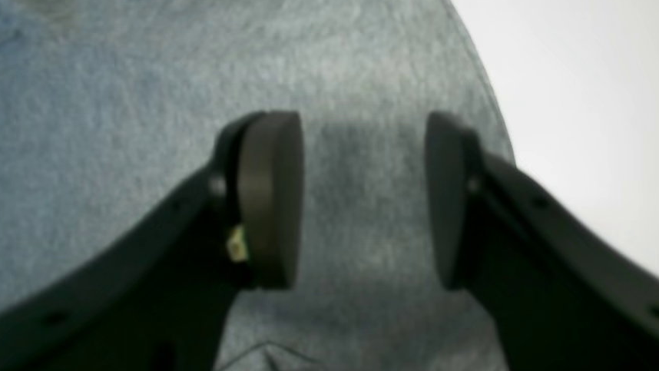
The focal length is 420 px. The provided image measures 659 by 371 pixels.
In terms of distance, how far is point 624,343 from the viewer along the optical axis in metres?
0.051

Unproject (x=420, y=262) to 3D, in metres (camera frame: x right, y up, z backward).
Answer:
(0.041, -0.034, -0.189)

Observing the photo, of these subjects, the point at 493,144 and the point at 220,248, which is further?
the point at 493,144

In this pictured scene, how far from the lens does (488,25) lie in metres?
0.177

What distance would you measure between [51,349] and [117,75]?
21.7 cm

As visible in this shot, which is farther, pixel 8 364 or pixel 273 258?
pixel 273 258

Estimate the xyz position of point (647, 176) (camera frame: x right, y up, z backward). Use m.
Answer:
(0.131, 0.004, -0.164)

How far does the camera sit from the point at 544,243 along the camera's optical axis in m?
0.066

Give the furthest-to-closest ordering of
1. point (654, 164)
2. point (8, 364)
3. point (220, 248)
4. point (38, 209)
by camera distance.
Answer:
point (38, 209) > point (654, 164) > point (220, 248) > point (8, 364)

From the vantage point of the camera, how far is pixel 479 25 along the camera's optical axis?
7.00 inches

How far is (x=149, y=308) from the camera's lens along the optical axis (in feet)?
0.221

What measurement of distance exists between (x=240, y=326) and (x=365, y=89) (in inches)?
5.19

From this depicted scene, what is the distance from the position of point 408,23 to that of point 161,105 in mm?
135

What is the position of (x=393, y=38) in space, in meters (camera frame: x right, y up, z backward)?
(0.030, 0.068, -0.188)

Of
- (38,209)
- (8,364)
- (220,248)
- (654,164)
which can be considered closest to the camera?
(8,364)

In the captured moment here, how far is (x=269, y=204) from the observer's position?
0.086m

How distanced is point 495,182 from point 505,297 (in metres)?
0.023

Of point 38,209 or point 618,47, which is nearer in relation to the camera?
point 618,47

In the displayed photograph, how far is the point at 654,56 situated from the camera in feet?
0.523

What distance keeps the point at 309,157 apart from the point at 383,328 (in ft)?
0.284

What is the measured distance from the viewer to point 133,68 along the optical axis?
0.233 m

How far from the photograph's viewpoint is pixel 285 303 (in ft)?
0.687

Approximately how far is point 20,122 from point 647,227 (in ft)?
1.086
